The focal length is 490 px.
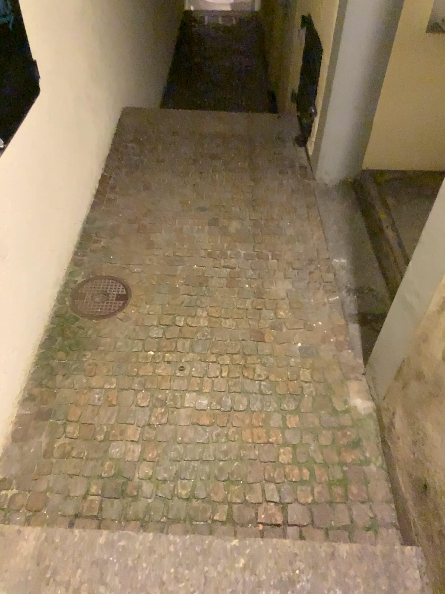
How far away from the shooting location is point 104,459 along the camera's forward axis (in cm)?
181

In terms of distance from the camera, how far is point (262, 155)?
3.35 metres

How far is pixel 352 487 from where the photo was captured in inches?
68.3

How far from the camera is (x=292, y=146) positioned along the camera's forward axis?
3.44 meters

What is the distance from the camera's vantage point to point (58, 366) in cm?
210

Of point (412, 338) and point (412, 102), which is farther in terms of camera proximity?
point (412, 102)

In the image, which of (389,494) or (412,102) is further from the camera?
(412,102)

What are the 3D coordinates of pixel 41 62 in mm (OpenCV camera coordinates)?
(-742, -940, 2018)

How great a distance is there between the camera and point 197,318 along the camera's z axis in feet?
7.57

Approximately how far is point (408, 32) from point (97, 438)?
2.39 m

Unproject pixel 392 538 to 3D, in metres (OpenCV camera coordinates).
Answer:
(0.53, 0.77, 1.52)

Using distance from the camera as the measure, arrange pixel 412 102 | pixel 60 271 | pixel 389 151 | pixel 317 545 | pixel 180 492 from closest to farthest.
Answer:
pixel 317 545 → pixel 180 492 → pixel 60 271 → pixel 412 102 → pixel 389 151

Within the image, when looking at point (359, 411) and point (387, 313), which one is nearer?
point (387, 313)

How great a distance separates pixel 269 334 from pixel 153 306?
0.57m

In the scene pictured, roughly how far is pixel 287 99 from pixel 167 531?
3.00 m

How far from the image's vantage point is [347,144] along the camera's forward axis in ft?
9.40

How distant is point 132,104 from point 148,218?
1797 mm

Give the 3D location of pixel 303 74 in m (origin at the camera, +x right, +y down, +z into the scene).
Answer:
(0.56, -1.49, 3.36)

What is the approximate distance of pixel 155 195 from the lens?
9.82 feet

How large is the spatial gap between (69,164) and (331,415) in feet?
5.64

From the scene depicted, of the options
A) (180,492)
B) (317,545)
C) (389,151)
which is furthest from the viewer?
(389,151)

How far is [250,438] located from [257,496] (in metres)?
0.23

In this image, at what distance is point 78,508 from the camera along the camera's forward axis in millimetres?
1682
